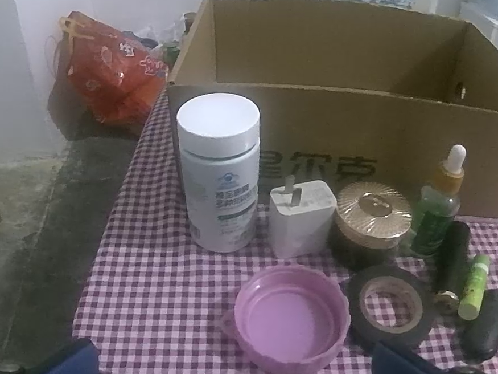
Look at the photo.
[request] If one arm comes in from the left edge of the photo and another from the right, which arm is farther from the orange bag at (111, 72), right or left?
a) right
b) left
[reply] a)
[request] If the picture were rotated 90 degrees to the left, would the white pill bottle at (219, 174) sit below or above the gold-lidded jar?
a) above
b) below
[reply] b)
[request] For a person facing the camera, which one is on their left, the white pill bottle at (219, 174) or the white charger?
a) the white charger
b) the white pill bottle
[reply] a)
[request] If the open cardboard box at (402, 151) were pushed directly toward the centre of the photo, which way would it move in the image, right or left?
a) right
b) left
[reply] b)
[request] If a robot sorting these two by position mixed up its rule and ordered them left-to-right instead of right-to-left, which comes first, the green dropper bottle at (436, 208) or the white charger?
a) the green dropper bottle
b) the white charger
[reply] b)
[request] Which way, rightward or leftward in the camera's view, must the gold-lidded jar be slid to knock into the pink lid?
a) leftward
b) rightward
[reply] a)
